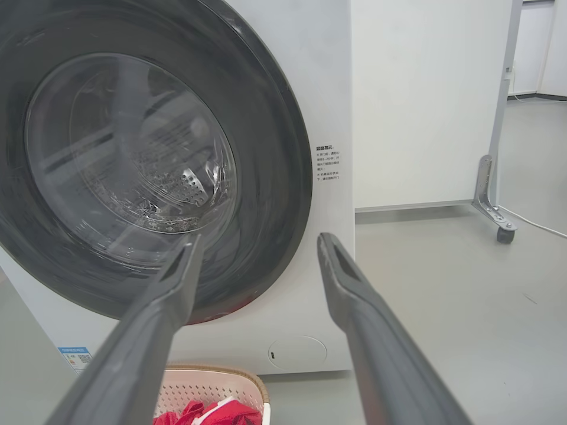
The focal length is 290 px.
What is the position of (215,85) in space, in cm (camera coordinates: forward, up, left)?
(34.9, 14.8, 8.0)

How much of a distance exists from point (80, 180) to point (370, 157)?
881mm

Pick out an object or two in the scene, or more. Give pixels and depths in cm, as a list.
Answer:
- basket (211,387): 47.1 cm

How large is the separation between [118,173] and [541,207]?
1.447 metres

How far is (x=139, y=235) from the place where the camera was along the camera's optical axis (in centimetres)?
46.8

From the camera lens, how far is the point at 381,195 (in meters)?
1.110

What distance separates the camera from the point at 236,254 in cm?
43.7

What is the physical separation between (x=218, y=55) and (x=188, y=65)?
1.55 inches

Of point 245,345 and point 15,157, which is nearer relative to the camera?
point 15,157

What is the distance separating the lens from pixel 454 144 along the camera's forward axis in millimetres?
1037

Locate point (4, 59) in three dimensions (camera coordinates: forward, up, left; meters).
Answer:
(0.325, 0.180, 0.326)

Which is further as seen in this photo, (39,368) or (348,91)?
(39,368)

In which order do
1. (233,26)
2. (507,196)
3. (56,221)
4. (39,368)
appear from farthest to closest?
1. (507,196)
2. (39,368)
3. (56,221)
4. (233,26)

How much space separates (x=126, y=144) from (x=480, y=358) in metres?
0.781

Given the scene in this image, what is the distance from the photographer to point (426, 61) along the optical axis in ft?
3.058

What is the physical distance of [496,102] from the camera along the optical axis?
0.980 m

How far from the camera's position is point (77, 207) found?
17.73 inches

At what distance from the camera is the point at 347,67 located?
1.207 feet
